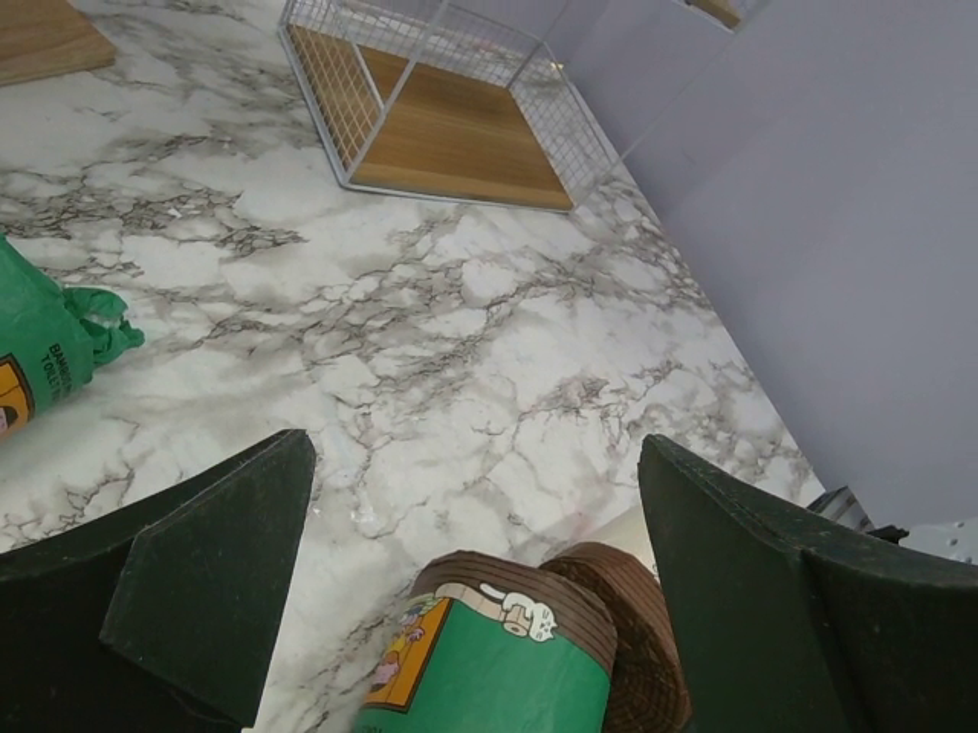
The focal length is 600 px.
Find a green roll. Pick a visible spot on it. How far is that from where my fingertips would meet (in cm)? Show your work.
Where the fingertips would meet: pixel (467, 449), depth ≈ 14.9 cm
Green roll: pixel (500, 648), depth ≈ 27.5 cm
Forward = object depth - fingertip depth = 27.5 - 14.9 = 12.6 cm
Right of the fingertips ≈ 1.0 cm
Down from the fingertips ≈ 10.8 cm
Distance = √(forward² + right² + down²) = √(12.6² + 1.0² + 10.8²) = 16.6 cm
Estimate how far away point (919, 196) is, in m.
0.645
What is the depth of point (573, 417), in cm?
53.4
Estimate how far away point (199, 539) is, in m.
0.085
